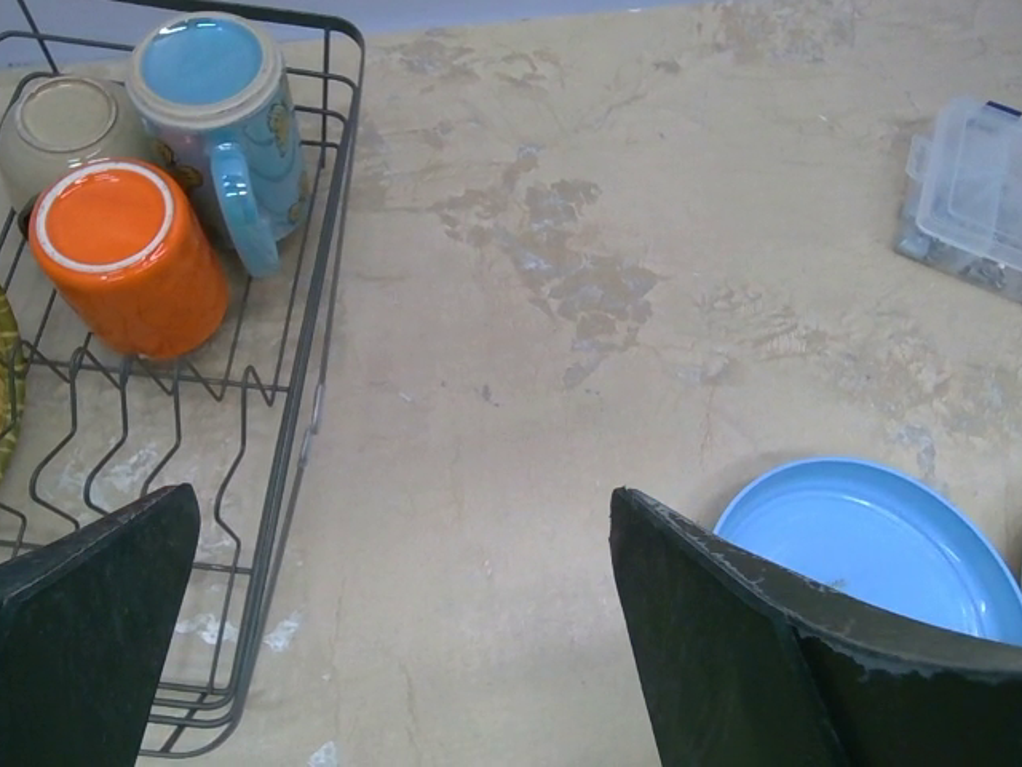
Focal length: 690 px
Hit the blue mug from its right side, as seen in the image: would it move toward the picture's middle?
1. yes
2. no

2

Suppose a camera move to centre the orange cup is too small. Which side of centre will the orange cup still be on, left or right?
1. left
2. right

1

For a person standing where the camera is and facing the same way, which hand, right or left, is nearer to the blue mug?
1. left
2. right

1

